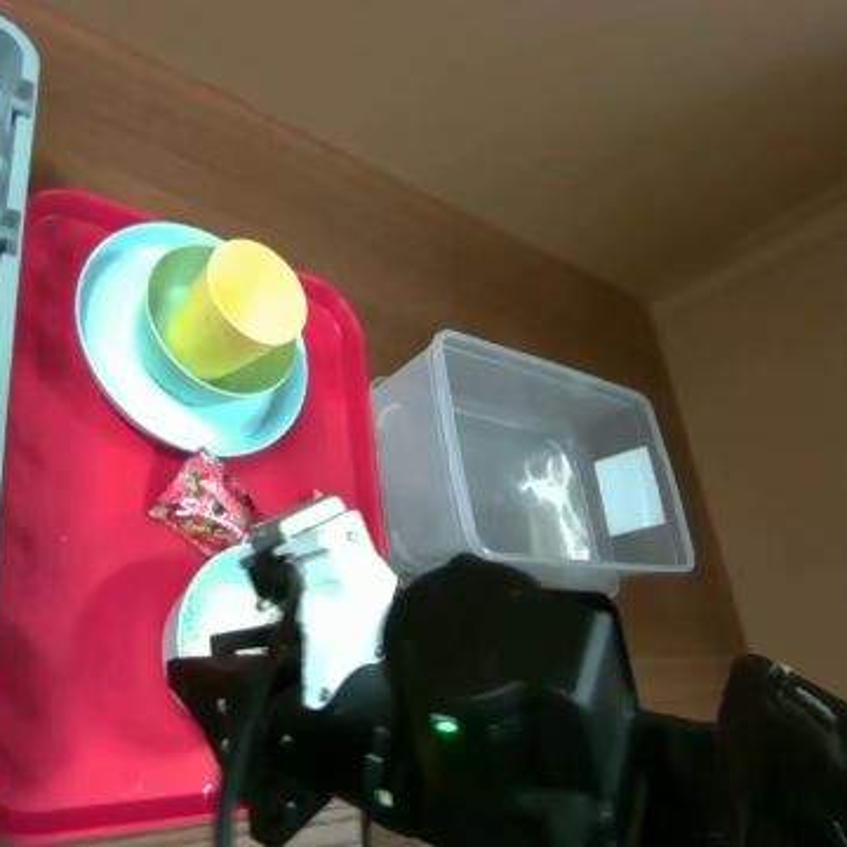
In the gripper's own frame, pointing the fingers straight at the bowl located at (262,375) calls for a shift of 2.5 inches to the left and 5.2 inches down.
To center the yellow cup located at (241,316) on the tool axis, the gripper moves 2.8 inches to the left and 3.1 inches down.
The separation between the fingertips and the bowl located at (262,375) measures 17.6 inches.
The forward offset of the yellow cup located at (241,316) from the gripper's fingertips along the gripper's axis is 15.4 inches.
